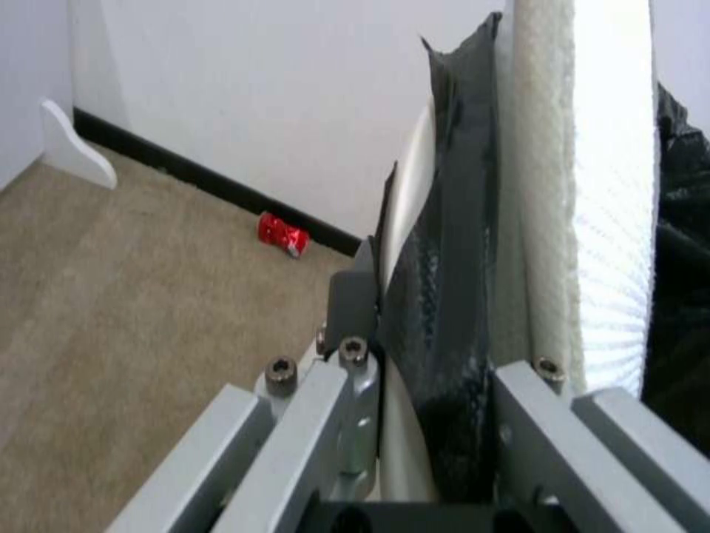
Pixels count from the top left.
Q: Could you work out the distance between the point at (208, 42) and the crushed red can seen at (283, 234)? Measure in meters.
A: 0.37 meters
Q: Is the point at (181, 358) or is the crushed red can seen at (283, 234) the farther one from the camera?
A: the crushed red can seen at (283, 234)
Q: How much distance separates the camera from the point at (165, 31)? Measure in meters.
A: 0.79 meters
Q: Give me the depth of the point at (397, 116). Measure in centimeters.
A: 89 centimeters
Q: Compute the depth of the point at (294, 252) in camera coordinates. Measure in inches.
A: 38 inches
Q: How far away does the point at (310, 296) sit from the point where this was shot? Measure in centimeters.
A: 92 centimeters
